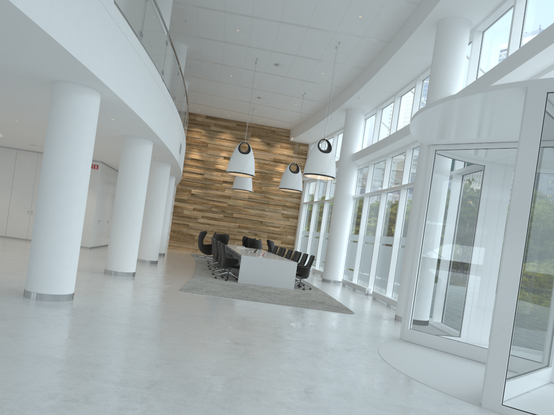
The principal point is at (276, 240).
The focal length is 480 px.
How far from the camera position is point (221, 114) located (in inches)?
897

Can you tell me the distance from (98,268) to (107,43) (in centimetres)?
627

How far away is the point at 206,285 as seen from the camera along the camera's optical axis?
11.0 metres

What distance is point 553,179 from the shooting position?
4.42 m

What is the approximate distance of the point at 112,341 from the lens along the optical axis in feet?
16.8

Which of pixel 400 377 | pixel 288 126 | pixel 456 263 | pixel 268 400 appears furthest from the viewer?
pixel 288 126

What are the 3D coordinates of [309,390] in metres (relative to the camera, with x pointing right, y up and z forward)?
(0.30, -1.38, 4.41)

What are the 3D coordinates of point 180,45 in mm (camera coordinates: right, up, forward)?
(-2876, 5863, 14366)

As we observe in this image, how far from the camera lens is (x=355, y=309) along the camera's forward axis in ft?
34.5

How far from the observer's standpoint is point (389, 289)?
42.6 ft

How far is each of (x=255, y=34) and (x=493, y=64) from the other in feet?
21.4

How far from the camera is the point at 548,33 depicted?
6.26 meters

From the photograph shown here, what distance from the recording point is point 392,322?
9.43 meters

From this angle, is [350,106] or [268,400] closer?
[268,400]

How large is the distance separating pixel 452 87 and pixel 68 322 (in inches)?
319

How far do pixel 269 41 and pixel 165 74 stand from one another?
171 inches

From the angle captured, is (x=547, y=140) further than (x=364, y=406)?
Yes

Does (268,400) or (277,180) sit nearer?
(268,400)

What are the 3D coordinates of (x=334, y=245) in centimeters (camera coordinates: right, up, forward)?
(200, -17, 1677)

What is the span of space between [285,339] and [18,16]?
4.71 meters

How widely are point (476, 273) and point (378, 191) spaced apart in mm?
8188

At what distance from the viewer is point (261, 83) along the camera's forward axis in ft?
56.3

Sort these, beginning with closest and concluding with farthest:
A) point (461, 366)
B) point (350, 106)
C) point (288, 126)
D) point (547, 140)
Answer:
point (547, 140) < point (461, 366) < point (350, 106) < point (288, 126)
